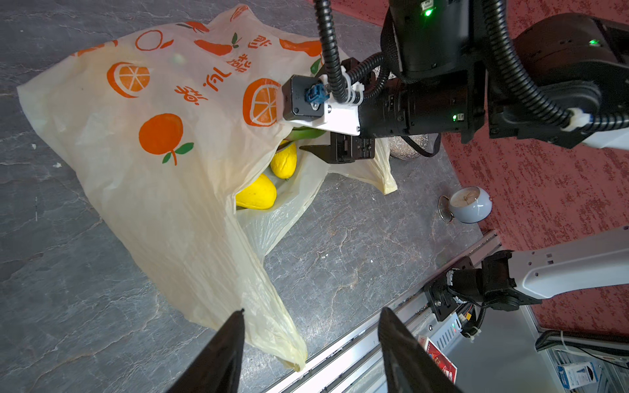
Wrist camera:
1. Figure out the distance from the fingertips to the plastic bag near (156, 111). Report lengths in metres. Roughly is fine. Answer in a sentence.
The gap between the jaw tips and the plastic bag near (156, 111) is about 0.21 metres.
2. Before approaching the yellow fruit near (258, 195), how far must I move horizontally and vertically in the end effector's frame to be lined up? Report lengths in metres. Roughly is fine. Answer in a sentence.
Move the gripper 0.07 metres to the left and 0.05 metres down.
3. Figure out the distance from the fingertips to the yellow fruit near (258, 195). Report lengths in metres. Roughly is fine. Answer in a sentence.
The gap between the jaw tips and the yellow fruit near (258, 195) is about 0.23 metres.
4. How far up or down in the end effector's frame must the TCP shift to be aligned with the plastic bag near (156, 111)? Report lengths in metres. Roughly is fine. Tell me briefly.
Move the gripper 0.06 metres up.
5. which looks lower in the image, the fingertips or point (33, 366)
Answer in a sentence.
Point (33, 366) is lower in the image.
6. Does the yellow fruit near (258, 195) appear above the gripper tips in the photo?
Yes.
